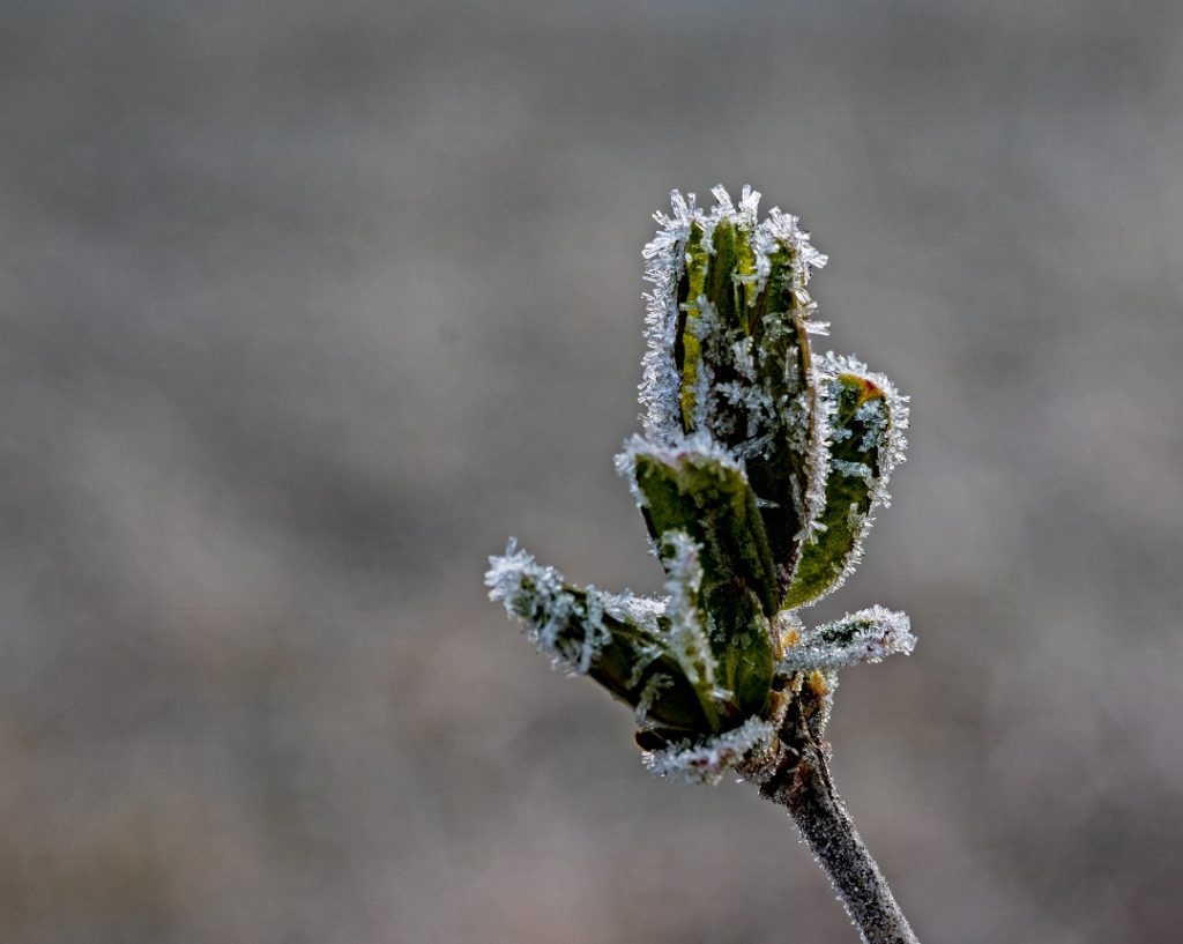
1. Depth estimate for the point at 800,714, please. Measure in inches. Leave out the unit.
3.2
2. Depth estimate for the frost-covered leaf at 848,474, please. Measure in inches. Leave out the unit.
3.3
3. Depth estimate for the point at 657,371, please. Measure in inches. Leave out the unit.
3.2
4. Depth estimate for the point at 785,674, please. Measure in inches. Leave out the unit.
3.1
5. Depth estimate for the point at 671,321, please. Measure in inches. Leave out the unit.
3.1
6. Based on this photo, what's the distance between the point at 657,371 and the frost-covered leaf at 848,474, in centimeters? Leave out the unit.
1.2
